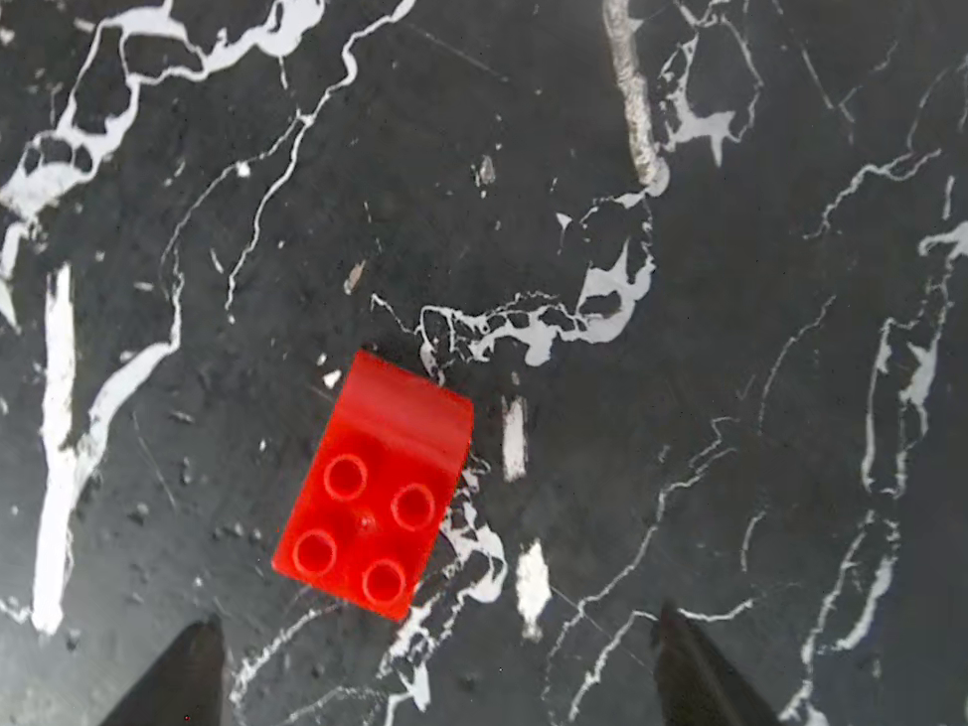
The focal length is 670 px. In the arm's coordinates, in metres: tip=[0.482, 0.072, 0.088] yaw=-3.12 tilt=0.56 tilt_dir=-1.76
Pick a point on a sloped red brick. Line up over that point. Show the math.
Sloped red brick: pixel (374, 501)
Where the gripper would land: (414, 545)
Offset right in the image: about -0.010 m
Offset up in the image: about 0.009 m
Image right, in the arm's axes = (cos(yaw), sin(yaw)) = (cos(-3.12), sin(-3.12)) = (-1.000, -0.022)
Image up, in the arm's axes = (-sin(yaw), cos(yaw)) = (0.022, -1.000)
Move = offset right * image right + offset up * image up = -0.010 * (-1.000, -0.022) + 0.009 * (0.022, -1.000) = (0.010, -0.009) m
Goal = tip + move = (0.482, 0.072) + (0.010, -0.009) = (0.492, 0.063) m
Length of the move = sqrt(0.010^2 + (-0.009)^2) = 0.013 m
Lined up already (within 0.02 m)? 0.013 < 0.02, so yes
